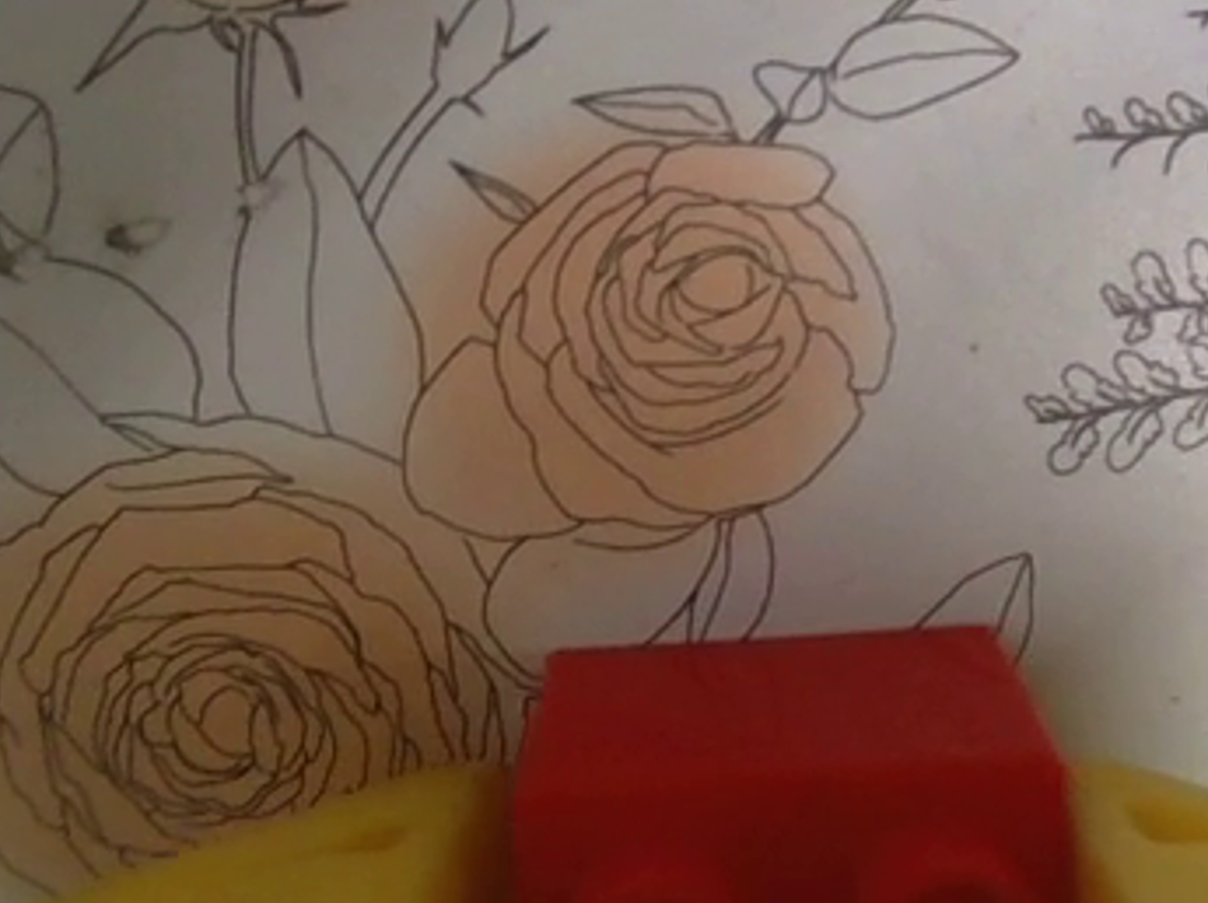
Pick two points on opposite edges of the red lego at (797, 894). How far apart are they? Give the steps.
True span ≈ 3.2 cm
Edges: (519, 894), (1073, 894)
Apparent span = 1073 - 519 = 554 px
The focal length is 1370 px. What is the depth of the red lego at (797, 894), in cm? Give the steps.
Distance = focal length * true span / apparent span = 1370 * 3.2 / 554 = 7.9 cm
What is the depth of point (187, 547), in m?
0.092
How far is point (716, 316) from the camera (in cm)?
9.0
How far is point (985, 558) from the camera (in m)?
0.094
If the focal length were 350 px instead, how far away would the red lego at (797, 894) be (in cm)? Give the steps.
Distance = focal length * true span / apparent span = 350 * 3.2 / 554 = 2.0 cm
